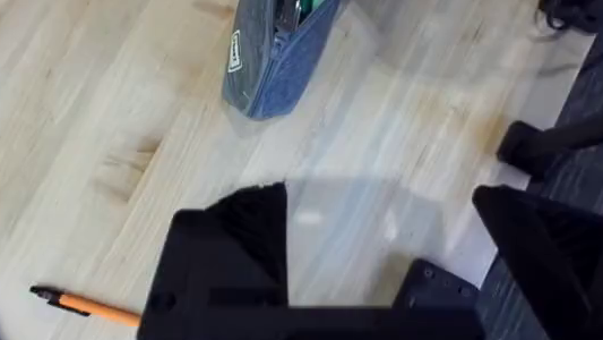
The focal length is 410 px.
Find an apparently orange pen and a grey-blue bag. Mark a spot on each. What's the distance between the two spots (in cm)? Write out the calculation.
Apparently orange pen: at (62, 300), depth ≈ 41.1 cm
Grey-blue bag: at (274, 56), depth ≈ 35.0 cm
Difference in the image plane ≈ 31.2 cm
Depth difference = 41.1 − 35.0 = 6.1 cm
Total distance = √(difference in the image plane² + depth difference²) = √(31.2² + 6.1²) = 31.8 cm
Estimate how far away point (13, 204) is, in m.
0.43
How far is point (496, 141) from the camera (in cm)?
42.9
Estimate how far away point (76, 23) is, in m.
0.45
